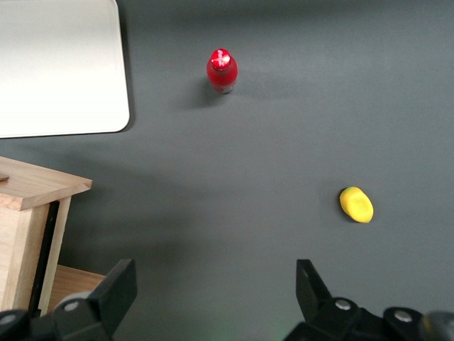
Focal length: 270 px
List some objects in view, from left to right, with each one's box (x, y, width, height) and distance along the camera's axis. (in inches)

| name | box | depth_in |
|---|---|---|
| white tray | [0, 0, 129, 138] | 21.3 |
| wooden cabinet | [0, 157, 92, 156] | 12.2 |
| red bottle | [206, 48, 32, 46] | 14.9 |
| yellow lemon | [340, 187, 34, 36] | 21.8 |

